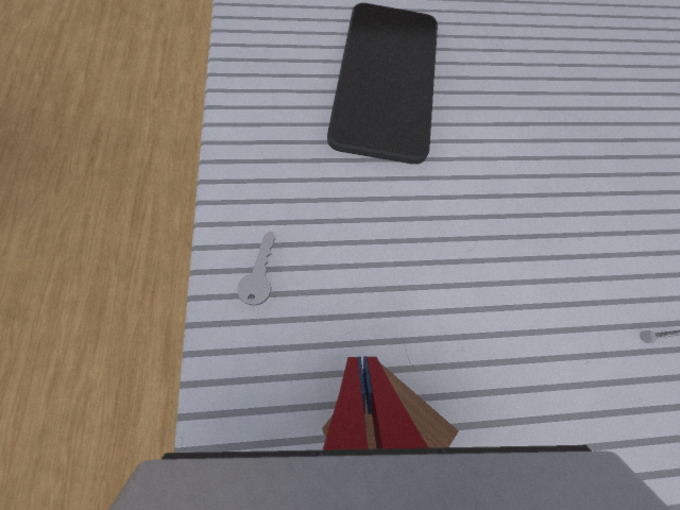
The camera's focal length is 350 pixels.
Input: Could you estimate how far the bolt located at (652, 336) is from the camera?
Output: 19.6 centimeters
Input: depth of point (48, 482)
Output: 87.1 centimeters
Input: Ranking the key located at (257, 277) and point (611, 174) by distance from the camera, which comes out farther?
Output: point (611, 174)
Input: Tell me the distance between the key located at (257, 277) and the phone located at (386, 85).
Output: 16.3 centimeters
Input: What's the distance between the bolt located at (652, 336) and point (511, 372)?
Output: 8.5 centimeters
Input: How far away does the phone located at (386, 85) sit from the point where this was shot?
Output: 24.6 centimeters
